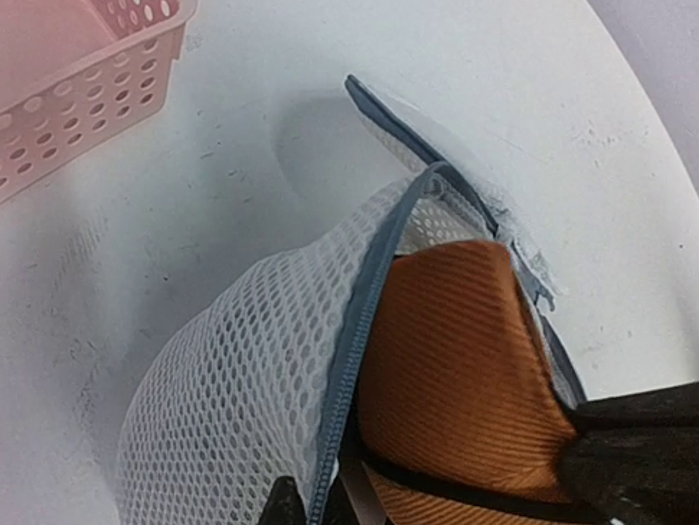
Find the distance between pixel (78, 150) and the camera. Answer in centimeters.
22.9 cm
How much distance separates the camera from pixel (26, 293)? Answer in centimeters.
20.8 cm
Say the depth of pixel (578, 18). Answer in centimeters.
46.4 cm
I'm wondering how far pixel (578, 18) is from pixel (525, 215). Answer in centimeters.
30.0 cm
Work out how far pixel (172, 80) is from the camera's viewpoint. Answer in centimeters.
26.9 cm
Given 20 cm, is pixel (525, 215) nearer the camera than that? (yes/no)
No
